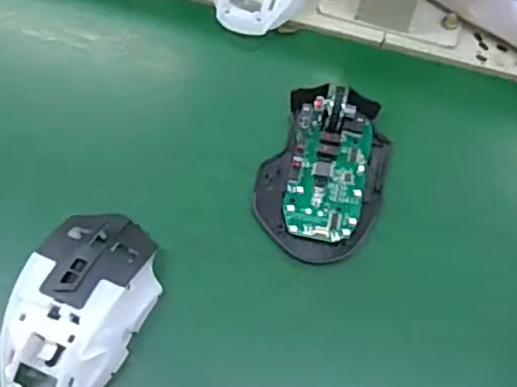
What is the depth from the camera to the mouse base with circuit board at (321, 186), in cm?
35.5
